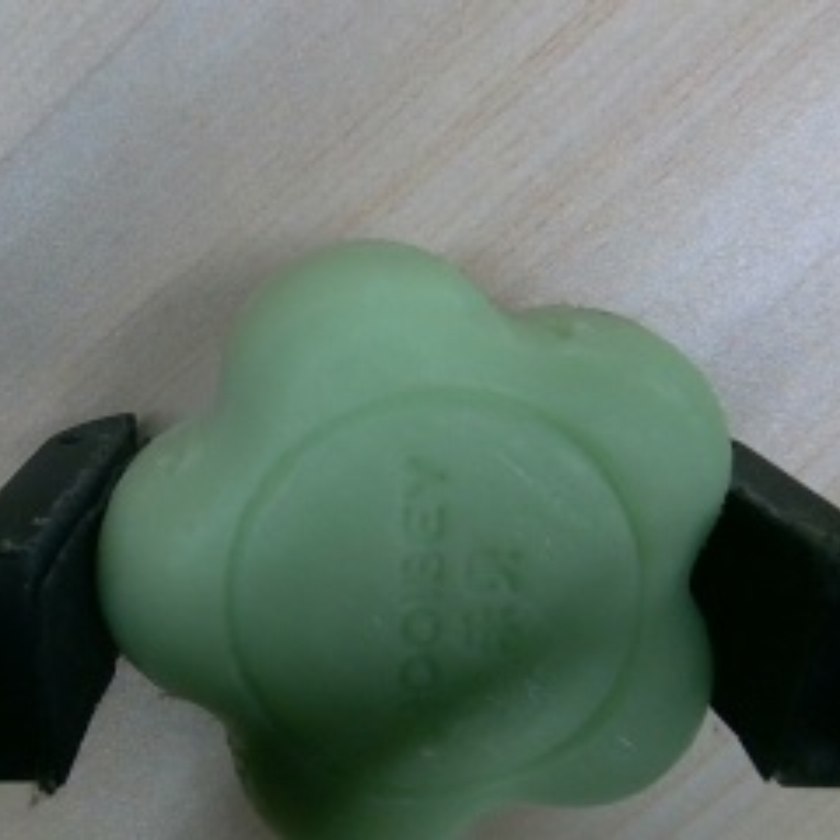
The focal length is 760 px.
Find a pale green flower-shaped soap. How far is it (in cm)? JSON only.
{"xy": [404, 537], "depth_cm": 6.8}
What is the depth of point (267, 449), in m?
0.067
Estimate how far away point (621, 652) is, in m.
0.072
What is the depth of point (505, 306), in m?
0.101
